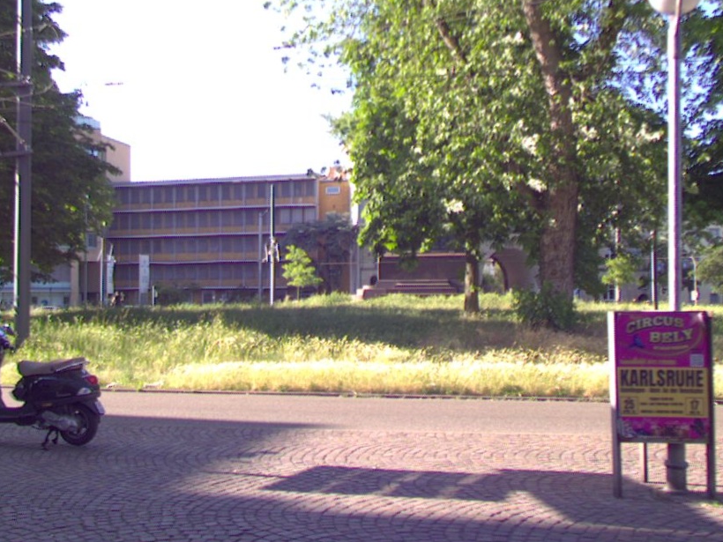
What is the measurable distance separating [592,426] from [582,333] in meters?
10.1

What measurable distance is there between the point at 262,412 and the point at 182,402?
2428mm

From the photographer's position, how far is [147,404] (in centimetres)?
1384

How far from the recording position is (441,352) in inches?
764

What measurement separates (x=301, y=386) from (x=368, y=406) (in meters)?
1.59

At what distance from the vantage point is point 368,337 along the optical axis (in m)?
22.7

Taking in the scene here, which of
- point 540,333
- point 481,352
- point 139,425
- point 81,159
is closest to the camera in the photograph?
point 139,425

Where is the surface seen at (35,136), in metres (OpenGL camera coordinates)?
(-9.28, 3.73, -24.44)

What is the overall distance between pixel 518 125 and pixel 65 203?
45.0 ft

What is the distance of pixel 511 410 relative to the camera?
13.0 meters

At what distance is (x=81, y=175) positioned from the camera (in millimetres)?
29238

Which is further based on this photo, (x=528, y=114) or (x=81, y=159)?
(x=81, y=159)

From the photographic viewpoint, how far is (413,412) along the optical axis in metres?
12.5

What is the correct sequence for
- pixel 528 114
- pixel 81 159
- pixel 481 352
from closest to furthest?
pixel 481 352 < pixel 528 114 < pixel 81 159

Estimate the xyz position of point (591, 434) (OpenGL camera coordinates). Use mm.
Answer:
(2568, -1790, -10133)

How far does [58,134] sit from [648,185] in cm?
1636

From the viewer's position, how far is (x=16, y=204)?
21.8 meters

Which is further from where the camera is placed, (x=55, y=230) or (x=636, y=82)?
(x=55, y=230)

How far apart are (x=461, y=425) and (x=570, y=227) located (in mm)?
10801

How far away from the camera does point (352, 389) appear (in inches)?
572

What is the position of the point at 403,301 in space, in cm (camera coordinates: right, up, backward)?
(197, -150, -4353)

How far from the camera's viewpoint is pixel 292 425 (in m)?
11.0

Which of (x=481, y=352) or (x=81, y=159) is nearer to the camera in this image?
(x=481, y=352)
